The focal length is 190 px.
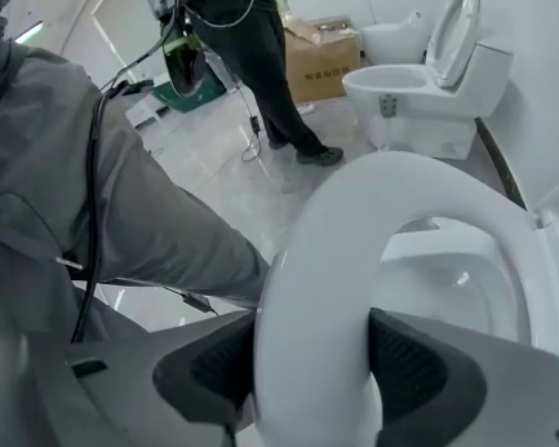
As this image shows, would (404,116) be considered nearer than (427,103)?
No

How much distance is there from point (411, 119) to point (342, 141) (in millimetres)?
445

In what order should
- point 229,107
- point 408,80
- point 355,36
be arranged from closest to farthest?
point 408,80 → point 355,36 → point 229,107

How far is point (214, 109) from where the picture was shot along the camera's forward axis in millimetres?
2033

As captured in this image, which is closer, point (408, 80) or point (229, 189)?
point (408, 80)

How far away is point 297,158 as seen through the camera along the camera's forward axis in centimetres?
112.0

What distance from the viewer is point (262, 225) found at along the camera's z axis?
3.273ft

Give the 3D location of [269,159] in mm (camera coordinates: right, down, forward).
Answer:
(-74, -408, 1224)

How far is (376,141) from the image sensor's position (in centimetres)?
90.2

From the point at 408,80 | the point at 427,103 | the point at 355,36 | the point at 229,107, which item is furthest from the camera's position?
the point at 229,107

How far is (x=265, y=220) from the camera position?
100.6cm

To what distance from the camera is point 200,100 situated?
220.3 cm

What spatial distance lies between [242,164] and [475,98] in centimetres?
133.3

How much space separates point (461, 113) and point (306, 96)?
1.185m

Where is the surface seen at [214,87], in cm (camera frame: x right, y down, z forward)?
(-86.1, -165.6, 211.7)

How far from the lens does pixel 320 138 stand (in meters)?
1.160

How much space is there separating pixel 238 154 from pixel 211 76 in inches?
59.11

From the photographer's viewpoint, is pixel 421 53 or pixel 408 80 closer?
pixel 408 80

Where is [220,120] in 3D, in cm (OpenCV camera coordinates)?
(-61.5, -99.8, 179.9)

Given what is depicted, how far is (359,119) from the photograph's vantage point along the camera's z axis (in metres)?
1.132

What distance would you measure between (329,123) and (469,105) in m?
0.867

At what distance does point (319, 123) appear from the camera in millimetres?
1246

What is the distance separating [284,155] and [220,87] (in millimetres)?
1762
